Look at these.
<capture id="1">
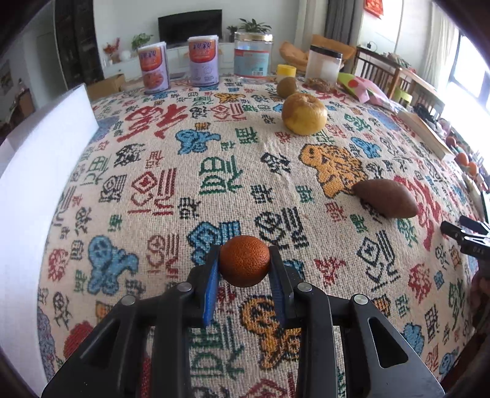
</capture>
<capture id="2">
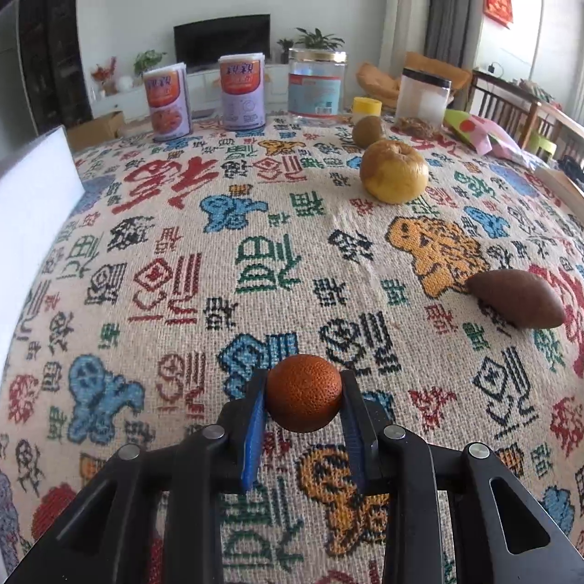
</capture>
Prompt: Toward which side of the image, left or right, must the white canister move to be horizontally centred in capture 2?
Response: Left

